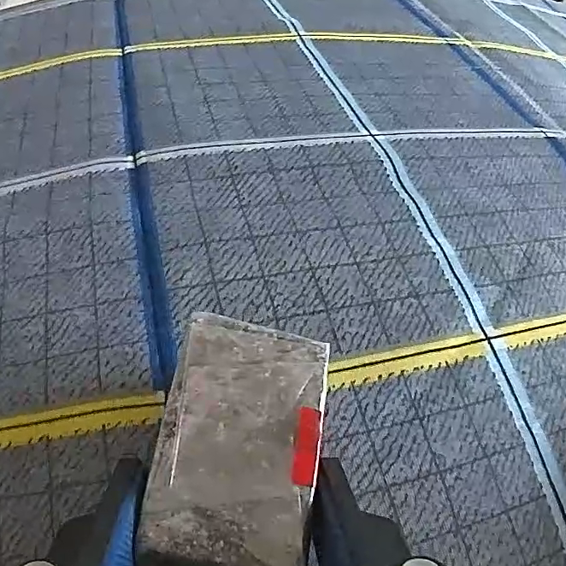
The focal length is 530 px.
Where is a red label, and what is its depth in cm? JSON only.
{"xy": [310, 422], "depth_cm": 11.2}
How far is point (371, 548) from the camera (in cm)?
8.4
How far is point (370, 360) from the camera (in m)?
0.15
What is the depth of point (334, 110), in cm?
22.7
